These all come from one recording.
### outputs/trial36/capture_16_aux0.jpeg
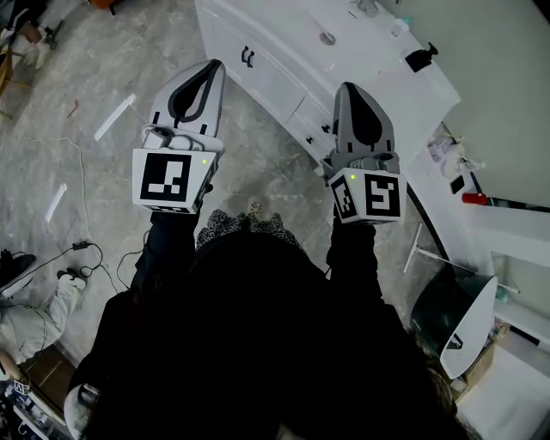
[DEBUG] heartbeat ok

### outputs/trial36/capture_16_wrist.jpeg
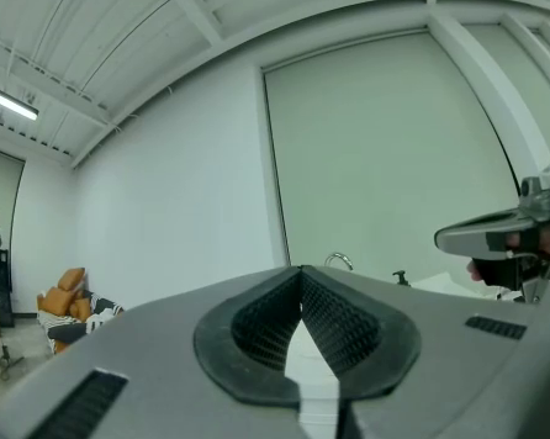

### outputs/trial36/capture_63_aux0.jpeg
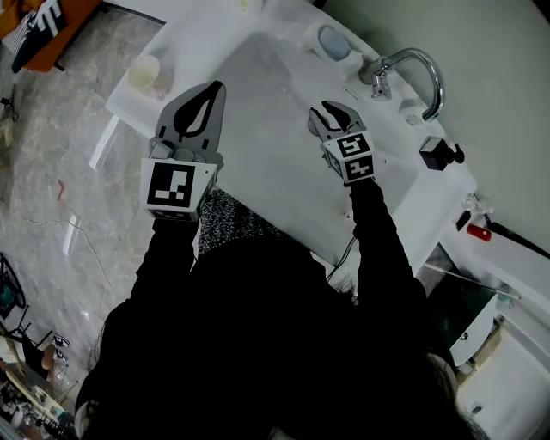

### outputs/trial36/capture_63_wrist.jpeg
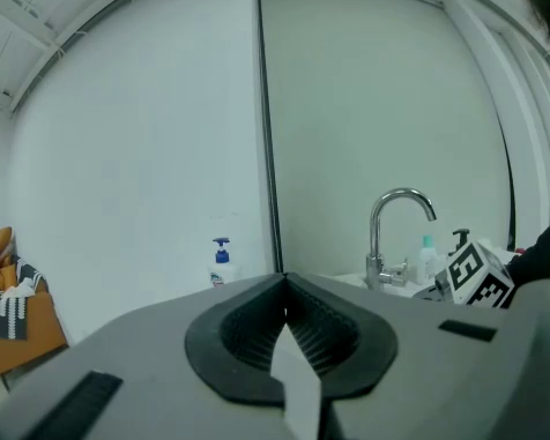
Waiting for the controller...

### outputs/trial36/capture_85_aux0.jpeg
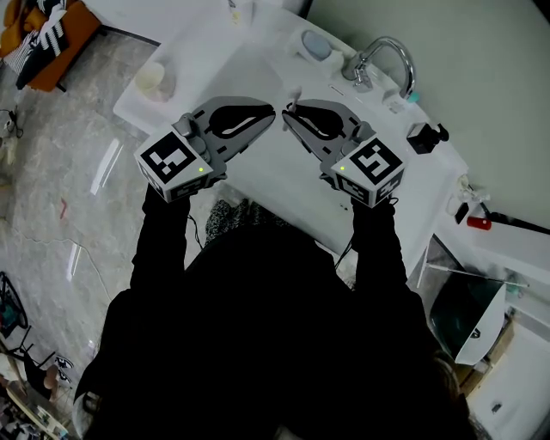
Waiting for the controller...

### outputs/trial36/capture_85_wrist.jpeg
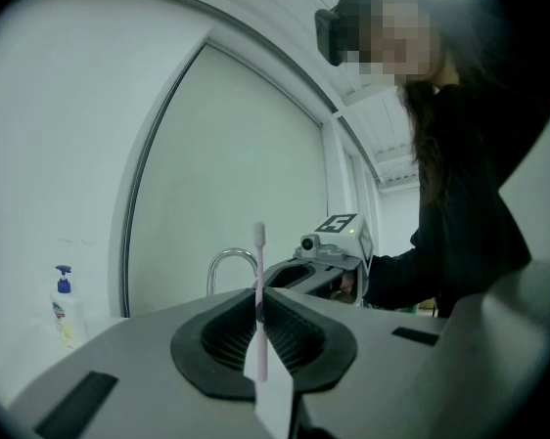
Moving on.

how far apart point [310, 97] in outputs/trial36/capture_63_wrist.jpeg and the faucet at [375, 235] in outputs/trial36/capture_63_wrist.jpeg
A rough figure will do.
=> ~23 in
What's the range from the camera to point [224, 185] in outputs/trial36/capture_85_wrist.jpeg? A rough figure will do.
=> Roughly 27 in from the viewpoint.
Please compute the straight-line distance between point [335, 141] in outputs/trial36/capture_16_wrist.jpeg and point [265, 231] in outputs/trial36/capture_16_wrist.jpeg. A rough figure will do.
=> My estimate is 27 in.
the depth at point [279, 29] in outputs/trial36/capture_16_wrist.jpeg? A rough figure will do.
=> 44 in or so.
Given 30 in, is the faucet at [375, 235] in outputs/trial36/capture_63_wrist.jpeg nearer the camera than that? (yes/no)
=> Yes.
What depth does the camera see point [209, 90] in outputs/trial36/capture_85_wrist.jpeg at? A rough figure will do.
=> Approximately 27 in.
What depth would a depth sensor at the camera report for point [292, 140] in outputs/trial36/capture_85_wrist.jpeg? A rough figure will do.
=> About 48 in from the camera.
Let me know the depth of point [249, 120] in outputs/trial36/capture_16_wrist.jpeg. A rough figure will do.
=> 44 in or so.
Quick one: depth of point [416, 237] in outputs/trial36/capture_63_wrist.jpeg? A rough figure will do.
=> Around 24 in.
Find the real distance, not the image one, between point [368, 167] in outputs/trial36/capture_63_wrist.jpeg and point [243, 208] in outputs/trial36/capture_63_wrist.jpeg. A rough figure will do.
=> About 19 in apart.
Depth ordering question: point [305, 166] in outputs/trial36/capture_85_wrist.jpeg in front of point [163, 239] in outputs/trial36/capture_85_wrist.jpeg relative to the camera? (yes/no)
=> No.
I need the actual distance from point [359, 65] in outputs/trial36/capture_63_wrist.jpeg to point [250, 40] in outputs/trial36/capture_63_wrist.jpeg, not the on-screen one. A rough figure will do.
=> Somewhere around 20 in.
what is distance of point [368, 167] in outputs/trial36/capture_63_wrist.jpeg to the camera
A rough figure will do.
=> About 23 in.
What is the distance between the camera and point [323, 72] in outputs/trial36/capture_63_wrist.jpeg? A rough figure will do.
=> Close to 23 in.
